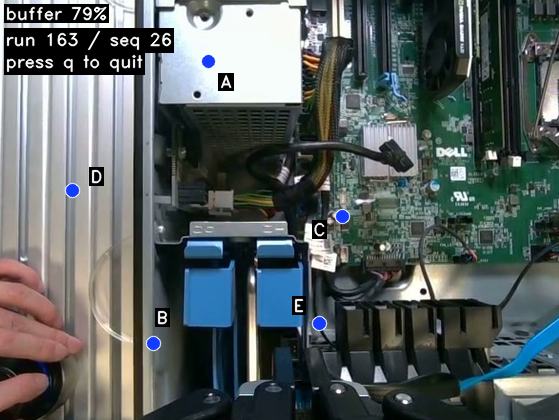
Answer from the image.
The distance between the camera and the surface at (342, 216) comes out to 314 mm.
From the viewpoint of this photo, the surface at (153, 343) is 155 mm away.
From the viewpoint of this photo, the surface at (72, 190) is 330 mm away.
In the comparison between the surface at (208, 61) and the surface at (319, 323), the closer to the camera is the surface at (208, 61).
